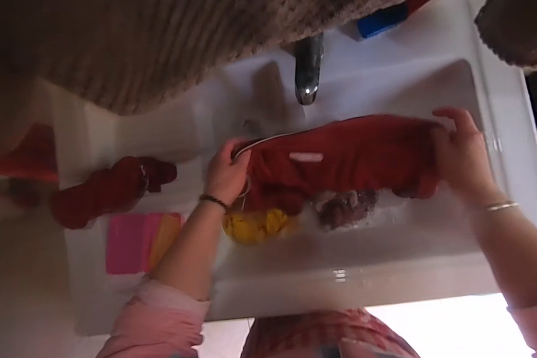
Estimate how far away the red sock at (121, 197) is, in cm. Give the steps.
Opposite edges: (55, 219), (174, 164)
Physical span ≈ 24.4 cm
Apparent span = √((174 − 55)² + (219 − 164)²) = 131 px
Focal length ≈ 290 px
Depth = focal length × physical span ÷ apparent span = 290 × 24.4 ÷ 131 = 54.0 cm
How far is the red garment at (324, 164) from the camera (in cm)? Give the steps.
Opposite edges: (236, 151), (438, 125)
Physical span ≈ 37.3 cm
Apparent span = √((438 − 236)² + (151 − 125)²) = 204 px
Depth = focal length × physical span ÷ apparent span = 290 × 37.3 ÷ 204 = 53.0 cm
